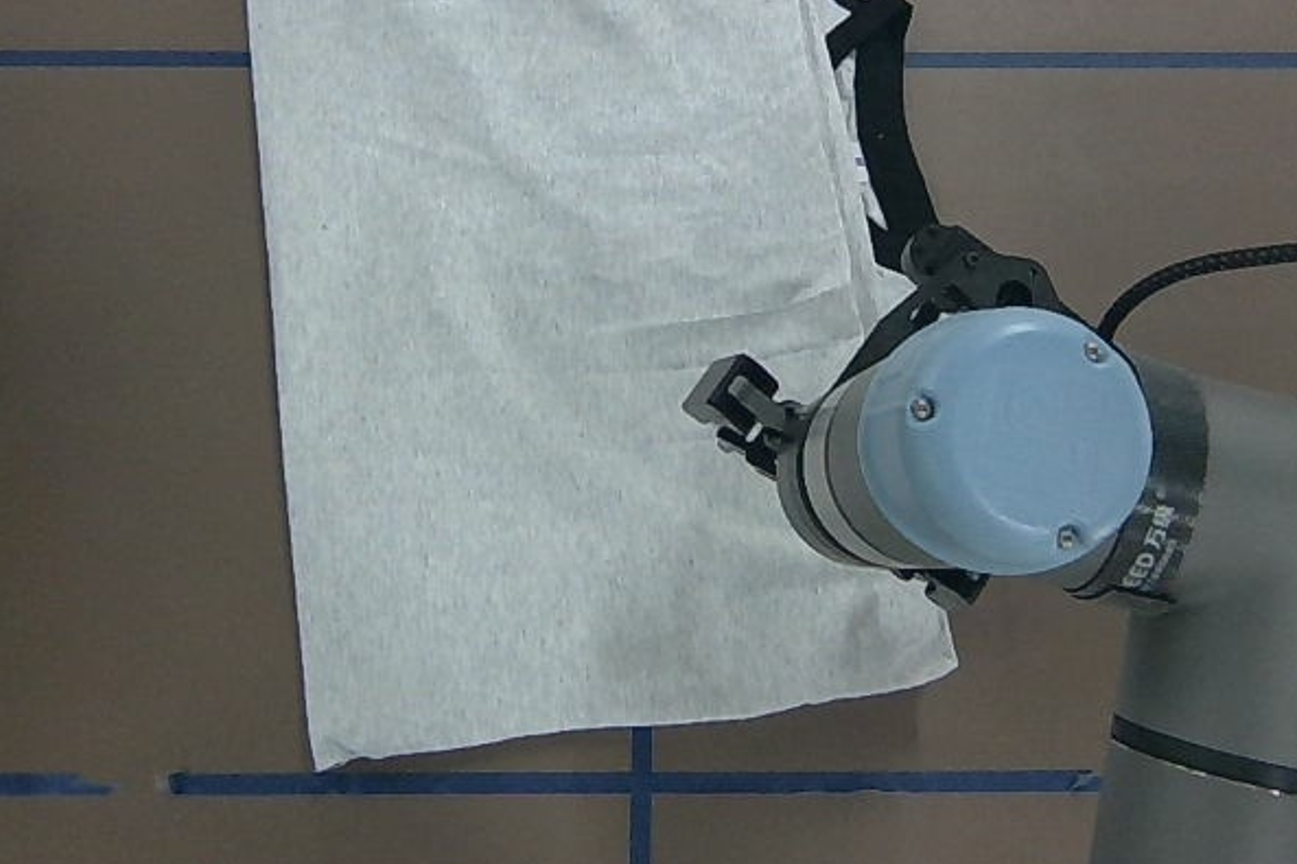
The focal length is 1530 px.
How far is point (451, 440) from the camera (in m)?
0.82
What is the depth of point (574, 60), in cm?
89.3
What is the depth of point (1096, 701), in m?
0.77
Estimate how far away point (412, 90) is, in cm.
88.5
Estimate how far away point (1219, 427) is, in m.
0.47
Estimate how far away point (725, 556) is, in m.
0.79
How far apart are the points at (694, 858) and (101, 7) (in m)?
0.58
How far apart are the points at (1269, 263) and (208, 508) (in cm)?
59.3
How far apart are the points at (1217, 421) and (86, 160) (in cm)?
65.2
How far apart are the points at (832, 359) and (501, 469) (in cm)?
18.7
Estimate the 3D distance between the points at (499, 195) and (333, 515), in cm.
19.7
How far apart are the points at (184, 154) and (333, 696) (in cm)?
32.0
